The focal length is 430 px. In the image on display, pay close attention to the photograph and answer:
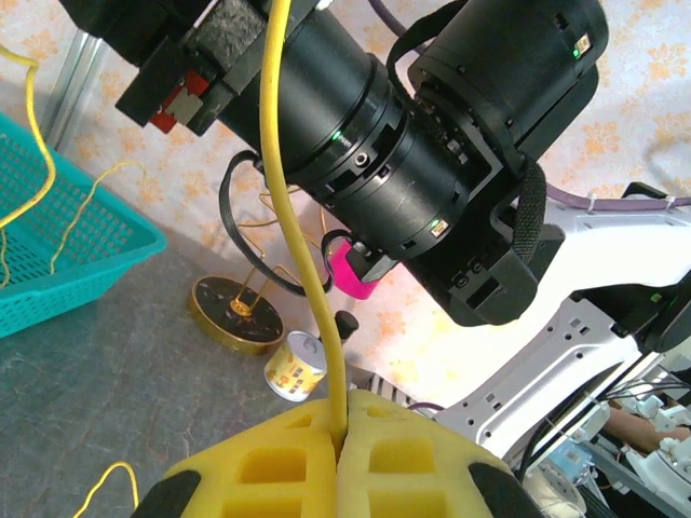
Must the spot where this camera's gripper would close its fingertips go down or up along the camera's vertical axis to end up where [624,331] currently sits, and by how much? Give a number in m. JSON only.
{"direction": "down", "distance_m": 0.026}

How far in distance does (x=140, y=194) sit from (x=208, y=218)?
13.9 centimetres

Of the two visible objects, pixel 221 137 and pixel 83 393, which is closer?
pixel 83 393

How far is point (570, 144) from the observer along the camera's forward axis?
2.079ft

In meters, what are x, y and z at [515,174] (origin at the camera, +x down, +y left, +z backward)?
(-0.039, -0.079, -0.192)

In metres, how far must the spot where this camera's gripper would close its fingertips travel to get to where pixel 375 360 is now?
0.695

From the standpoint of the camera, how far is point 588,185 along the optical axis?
2.115 feet

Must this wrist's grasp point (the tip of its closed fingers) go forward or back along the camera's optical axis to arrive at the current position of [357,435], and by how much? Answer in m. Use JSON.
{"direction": "back", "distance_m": 0.022}

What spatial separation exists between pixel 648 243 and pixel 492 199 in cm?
16.7

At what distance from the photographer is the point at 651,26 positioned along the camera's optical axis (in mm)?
579

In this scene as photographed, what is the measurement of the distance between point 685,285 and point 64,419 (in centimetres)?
53.1

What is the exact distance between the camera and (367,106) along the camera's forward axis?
0.150 metres

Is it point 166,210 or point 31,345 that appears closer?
point 31,345

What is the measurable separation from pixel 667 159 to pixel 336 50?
68.1cm

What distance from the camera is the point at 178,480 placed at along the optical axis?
2.38 inches

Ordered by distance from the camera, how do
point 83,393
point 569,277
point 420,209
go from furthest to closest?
point 83,393 → point 569,277 → point 420,209

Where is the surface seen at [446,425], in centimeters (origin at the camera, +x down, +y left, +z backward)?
(16.2, -10.4, -41.4)

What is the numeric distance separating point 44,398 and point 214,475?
412mm

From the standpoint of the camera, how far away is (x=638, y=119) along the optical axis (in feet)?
2.000

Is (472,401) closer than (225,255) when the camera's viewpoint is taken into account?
Yes

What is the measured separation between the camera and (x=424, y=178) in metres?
0.170

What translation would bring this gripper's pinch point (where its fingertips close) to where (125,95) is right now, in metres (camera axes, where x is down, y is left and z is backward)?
(-0.079, 0.059, -0.019)

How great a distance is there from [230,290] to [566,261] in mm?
531

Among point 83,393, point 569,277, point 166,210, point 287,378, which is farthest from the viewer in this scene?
point 166,210

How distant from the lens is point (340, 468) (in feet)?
0.204

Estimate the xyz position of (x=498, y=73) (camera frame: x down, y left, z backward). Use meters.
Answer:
(-0.071, -0.060, -0.160)

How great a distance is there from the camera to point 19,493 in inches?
12.20
